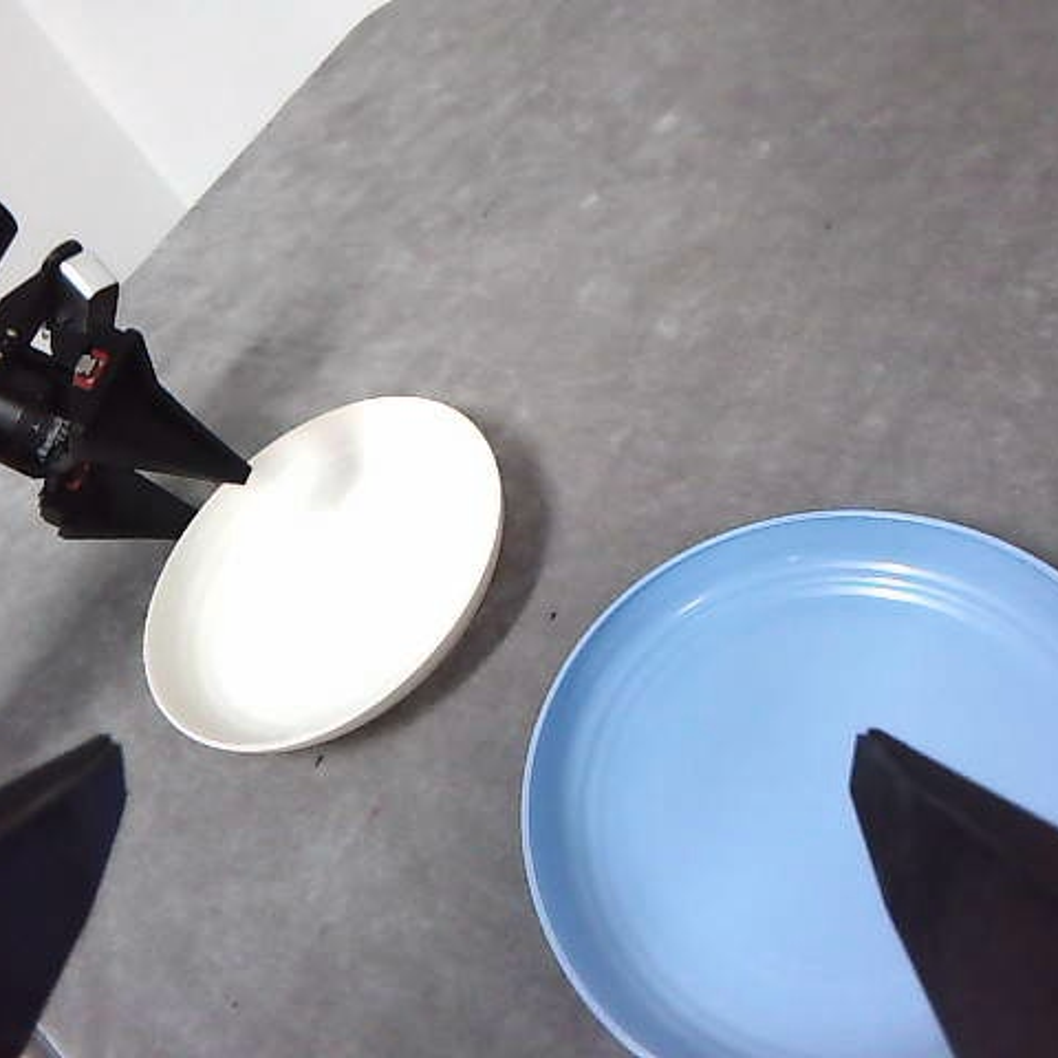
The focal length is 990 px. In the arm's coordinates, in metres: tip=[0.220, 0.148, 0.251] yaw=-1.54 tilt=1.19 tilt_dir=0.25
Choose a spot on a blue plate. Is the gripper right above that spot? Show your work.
Blue plate: pixel (702, 880)
Going straight down, the gripper lands: below the picture
Error right in the picture ≈ -0.035 m
Error up in the picture ≈ 0.079 m
Picture right, in the arm's axes = (cos(yaw), sin(yaw)) = (cos(-1.54), sin(-1.54)) = (0.031, -1.000)
Picture up, in the arm's axes = (-sin(yaw), cos(yaw)) = (1.000, 0.031)
Move = error right · picture right + error up · picture up = -0.035 · (0.031, -1.000) + 0.079 · (1.000, 0.031) = (0.078, 0.037) m
New position = tip + move = (0.220, 0.148) + (0.078, 0.037) = (0.298, 0.185) m
Length of the move = √(0.078² + 0.037²) = 0.086 m
Lined up (within 0.02 m)? 0.086 ≥ 0.02, so no
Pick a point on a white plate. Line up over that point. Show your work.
White plate: pixel (320, 583)
Going straight down, the gripper lands: below the picture
Error right in the picture ≈ -0.200 m
Error up in the picture ≈ 0.259 m
Picture right, in the arm's axes = (cos(yaw), sin(yaw)) = (cos(-1.54), sin(-1.54)) = (0.031, -1.000)
Picture up, in the arm's axes = (-sin(yaw), cos(yaw)) = (1.000, 0.031)
Move = error right · picture right + error up · picture up = -0.200 · (0.031, -1.000) + 0.259 · (1.000, 0.031) = (0.253, 0.208) m
New position = tip + move = (0.220, 0.148) + (0.253, 0.208) = (0.473, 0.356) m
Length of the move = √(0.253² + 0.208²) = 0.328 m
Lined up before the move (within 0.02 m)? 0.328 ≥ 0.02, so no
